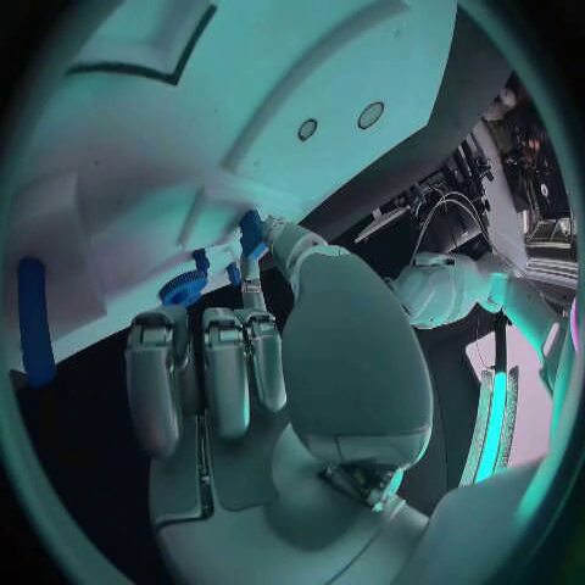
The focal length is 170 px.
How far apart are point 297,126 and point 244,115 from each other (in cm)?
2.9

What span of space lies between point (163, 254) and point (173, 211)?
0.142ft

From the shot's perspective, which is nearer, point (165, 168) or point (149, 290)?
point (165, 168)

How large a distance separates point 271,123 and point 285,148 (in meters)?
0.021

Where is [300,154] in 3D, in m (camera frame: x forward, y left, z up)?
(0.092, -0.008, 0.071)

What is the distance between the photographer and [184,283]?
0.157 meters

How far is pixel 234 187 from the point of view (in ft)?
0.301

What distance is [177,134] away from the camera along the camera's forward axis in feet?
0.145

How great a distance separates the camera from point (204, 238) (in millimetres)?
115

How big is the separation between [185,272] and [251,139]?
139mm

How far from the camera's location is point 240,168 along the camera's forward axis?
7.8cm

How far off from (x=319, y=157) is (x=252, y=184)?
5.3 cm

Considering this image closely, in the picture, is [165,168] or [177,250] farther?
[177,250]

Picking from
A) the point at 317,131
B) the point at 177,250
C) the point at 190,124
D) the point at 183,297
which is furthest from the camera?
the point at 183,297

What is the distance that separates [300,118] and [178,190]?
6.9cm

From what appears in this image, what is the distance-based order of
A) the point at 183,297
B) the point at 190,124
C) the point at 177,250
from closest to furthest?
the point at 190,124, the point at 177,250, the point at 183,297

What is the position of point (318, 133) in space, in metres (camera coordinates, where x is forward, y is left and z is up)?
(0.081, -0.018, 0.077)

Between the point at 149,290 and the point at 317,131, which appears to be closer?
the point at 317,131

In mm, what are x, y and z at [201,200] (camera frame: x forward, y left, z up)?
(84, 51, 44)

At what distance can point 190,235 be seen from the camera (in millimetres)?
101

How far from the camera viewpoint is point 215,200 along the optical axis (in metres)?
0.088

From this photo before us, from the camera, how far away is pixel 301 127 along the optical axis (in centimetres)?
7.1

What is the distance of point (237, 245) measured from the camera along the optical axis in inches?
7.03
